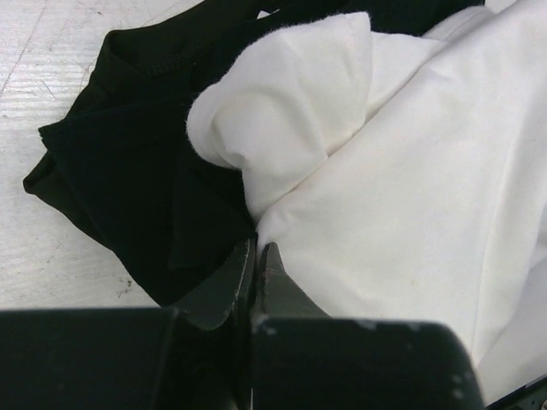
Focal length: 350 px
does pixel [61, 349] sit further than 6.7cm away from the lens no
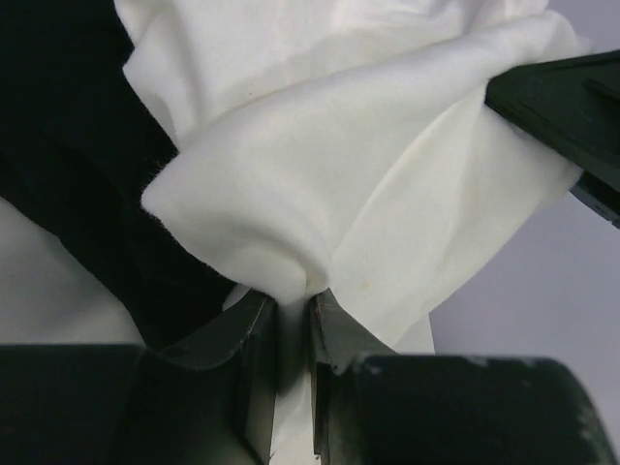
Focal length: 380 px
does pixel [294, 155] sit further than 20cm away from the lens no
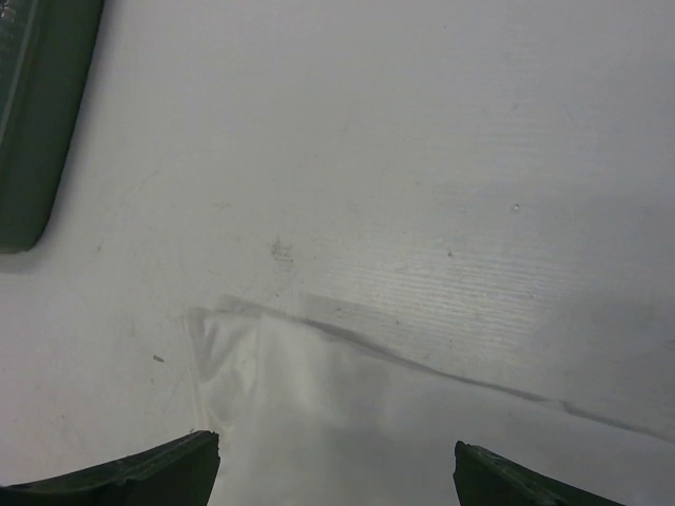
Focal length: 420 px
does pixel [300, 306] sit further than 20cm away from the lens yes
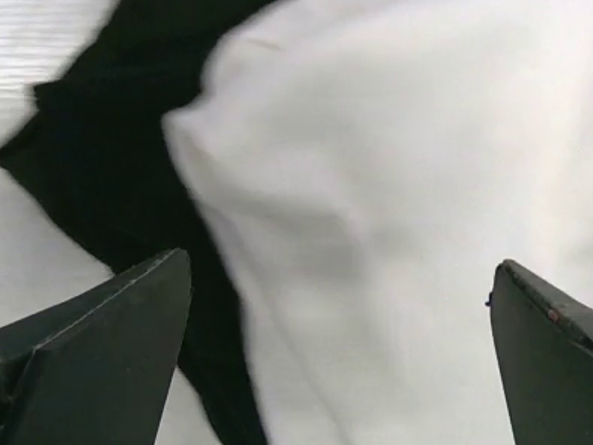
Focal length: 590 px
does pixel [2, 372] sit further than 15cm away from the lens no
